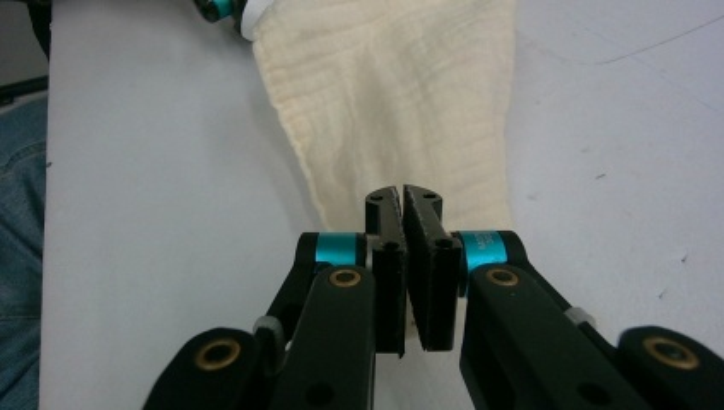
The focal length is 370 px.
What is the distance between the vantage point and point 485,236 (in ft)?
0.284

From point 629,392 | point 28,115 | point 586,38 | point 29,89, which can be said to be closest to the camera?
point 629,392

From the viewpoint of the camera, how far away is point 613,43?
21.0 centimetres

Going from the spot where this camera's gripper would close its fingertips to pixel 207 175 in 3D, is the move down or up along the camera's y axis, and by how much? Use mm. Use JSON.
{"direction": "up", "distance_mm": 20}

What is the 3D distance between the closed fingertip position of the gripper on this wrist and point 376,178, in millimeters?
56

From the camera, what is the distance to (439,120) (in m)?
0.176

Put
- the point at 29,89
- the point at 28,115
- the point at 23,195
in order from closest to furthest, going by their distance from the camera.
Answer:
1. the point at 23,195
2. the point at 28,115
3. the point at 29,89

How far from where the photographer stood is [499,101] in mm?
176

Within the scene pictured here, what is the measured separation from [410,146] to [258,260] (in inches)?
3.32

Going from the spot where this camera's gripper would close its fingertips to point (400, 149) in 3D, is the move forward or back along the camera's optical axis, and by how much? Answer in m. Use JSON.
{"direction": "forward", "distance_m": 0.060}

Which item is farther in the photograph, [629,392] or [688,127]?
[688,127]

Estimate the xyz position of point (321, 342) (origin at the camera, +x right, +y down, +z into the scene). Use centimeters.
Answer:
(-0.6, 2.0, 5.5)

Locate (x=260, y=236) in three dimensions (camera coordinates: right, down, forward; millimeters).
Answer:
(-41, 13, 150)

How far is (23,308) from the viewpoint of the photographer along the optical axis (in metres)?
0.248

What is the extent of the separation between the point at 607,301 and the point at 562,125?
87mm

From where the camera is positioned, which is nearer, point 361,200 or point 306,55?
point 361,200

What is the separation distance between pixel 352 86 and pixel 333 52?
2.7 cm

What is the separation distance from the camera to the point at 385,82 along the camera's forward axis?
195 millimetres

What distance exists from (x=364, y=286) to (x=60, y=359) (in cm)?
12.6

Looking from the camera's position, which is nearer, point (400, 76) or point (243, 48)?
point (400, 76)

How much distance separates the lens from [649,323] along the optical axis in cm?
12.3

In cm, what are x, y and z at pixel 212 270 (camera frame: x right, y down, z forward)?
(-5.7, 2.6, 14.3)

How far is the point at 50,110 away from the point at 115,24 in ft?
0.277

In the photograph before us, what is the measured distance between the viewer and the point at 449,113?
17.4 centimetres

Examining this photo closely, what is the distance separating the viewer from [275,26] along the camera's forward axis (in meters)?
0.196

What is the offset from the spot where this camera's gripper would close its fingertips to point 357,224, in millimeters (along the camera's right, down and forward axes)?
(-10, 1, 37)

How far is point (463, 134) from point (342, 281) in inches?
4.71
